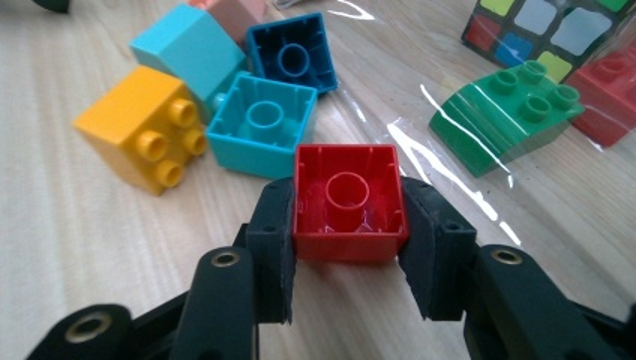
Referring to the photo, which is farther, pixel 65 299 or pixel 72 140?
pixel 72 140

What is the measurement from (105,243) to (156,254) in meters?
0.02

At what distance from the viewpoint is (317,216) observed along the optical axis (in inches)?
3.79

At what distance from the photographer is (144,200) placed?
0.397ft

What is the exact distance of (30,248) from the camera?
0.361 ft

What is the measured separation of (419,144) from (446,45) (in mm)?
73

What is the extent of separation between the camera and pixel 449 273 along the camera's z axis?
0.223ft

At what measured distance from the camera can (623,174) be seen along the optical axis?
133 mm

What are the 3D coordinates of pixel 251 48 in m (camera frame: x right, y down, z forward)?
(-0.026, -0.053, 0.130)

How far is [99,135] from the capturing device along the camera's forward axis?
0.317 feet

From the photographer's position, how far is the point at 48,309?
10.0 cm

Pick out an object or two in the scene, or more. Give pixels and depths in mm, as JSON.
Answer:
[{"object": "dark-blue block", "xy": [293, 51], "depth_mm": 138}, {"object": "colour-tiled puzzle cube", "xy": [548, 29], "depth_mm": 142}, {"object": "yellow block", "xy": [141, 135], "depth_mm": 101}, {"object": "light-blue block", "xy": [263, 131], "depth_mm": 114}, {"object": "green sloped block", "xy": [509, 119], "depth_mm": 123}, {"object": "wooden tabletop", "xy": [68, 225], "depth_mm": 114}]

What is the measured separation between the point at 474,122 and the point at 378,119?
0.128ft

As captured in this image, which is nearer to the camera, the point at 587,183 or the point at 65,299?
the point at 65,299

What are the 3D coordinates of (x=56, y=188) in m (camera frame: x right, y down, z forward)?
(-0.098, 0.003, 0.122)

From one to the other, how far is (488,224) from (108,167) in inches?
5.79

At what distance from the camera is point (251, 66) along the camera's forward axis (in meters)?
0.14

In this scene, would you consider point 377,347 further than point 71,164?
No
